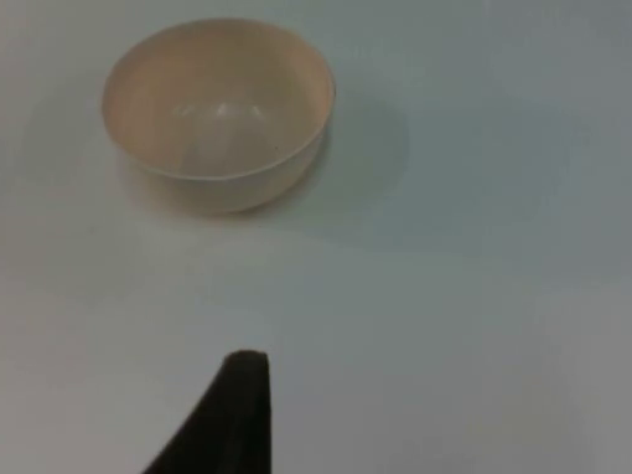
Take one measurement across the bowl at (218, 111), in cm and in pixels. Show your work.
True span ≈ 13.9 cm
Edge pixels: (136, 45), (308, 166)
Span in pixels = sqrt((308 - 136)^2 + (166 - 45)^2) = 210 px
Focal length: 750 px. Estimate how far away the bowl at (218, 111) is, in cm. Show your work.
Distance = focal length * true span / span in pixels = 750 * 13.9 / 210 = 49.6 cm
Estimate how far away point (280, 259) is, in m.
0.469
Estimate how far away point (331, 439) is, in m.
0.395
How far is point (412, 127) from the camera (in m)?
0.543
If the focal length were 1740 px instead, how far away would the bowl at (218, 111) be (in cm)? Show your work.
Distance = focal length * true span / span in pixels = 1740 * 13.9 / 210 = 115.2 cm
